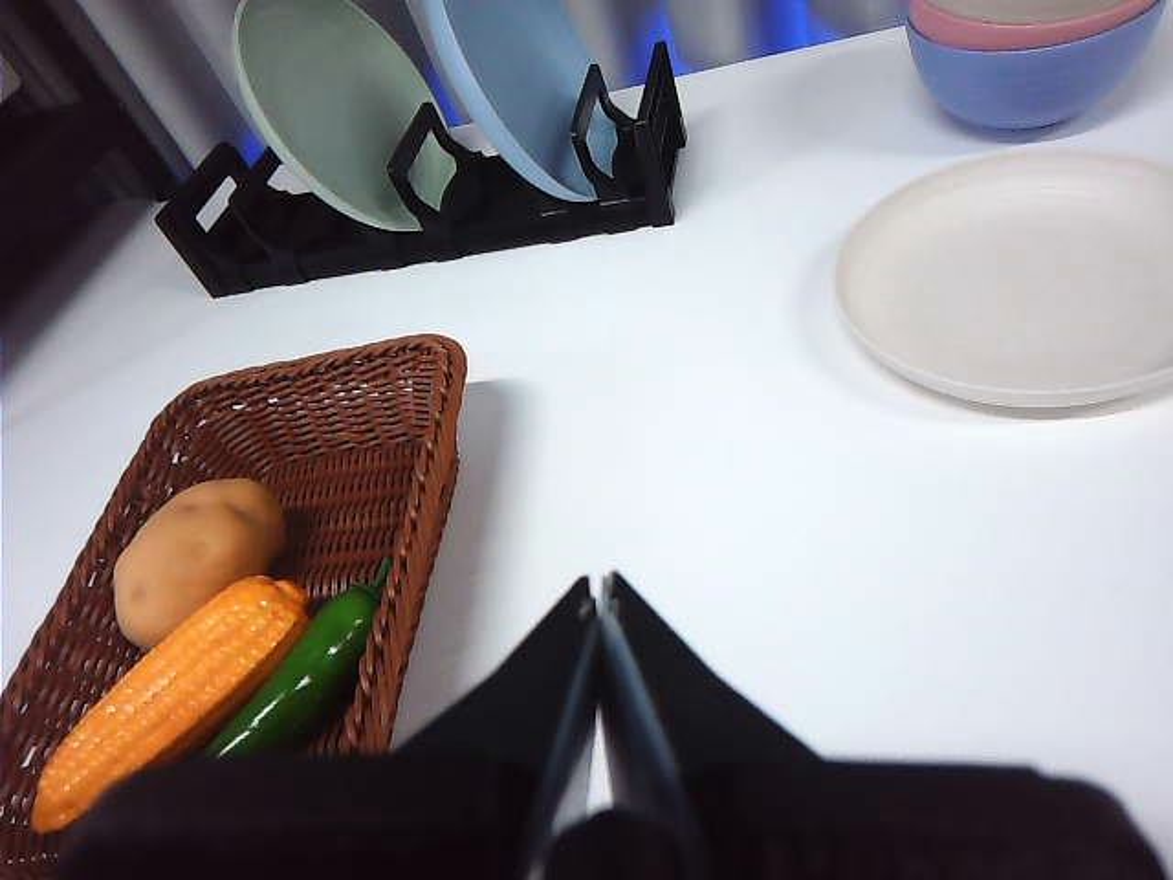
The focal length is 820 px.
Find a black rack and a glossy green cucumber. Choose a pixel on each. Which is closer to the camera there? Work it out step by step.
Black rack: at (455, 206), depth ≈ 64.2 cm
Glossy green cucumber: at (303, 677), depth ≈ 35.4 cm
Comparison: 35.4 < 64.2
Closer: glossy green cucumber
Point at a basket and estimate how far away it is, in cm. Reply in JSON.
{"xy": [387, 393], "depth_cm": 47.4}
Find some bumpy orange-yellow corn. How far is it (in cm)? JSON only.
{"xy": [171, 697], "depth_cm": 35.0}
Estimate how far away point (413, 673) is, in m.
0.393
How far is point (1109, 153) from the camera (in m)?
0.468
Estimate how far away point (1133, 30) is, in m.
0.470
